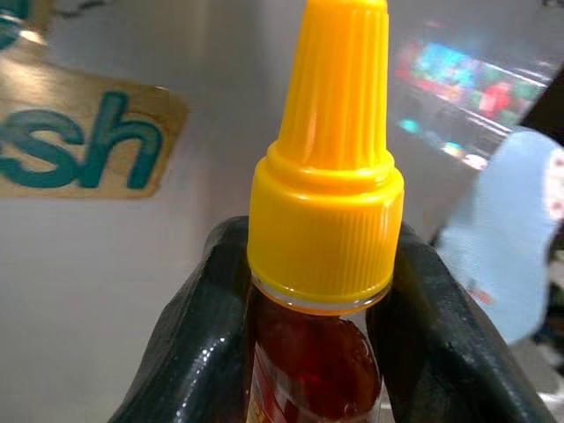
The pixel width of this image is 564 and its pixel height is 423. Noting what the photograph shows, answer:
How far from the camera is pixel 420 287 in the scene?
62 millimetres

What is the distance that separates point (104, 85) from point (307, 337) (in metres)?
0.12

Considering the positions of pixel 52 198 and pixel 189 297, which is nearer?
pixel 189 297

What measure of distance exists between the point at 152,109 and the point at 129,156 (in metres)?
0.02

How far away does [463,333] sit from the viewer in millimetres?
56

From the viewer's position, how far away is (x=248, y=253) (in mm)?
67

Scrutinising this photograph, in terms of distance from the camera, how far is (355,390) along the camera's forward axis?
7.1 cm

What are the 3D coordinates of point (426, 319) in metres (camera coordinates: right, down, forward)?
(0.023, 0.018, 0.058)

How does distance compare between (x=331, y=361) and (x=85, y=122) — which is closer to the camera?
(x=331, y=361)

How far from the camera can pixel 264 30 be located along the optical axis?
141 millimetres

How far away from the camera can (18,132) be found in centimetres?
13.6

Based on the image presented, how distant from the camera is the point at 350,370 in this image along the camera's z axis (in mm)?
70

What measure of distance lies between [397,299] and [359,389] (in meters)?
0.02

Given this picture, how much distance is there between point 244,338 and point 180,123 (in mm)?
117

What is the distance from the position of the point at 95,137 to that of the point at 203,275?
0.11 m

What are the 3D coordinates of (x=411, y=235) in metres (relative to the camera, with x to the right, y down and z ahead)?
(0.028, 0.007, 0.078)

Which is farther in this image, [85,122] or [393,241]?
[85,122]

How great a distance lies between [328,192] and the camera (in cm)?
5.7

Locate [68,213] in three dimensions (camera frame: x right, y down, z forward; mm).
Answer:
(-98, 4, 166)

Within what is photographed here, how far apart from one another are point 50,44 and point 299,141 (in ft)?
0.36

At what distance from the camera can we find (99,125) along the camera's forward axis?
0.472 feet
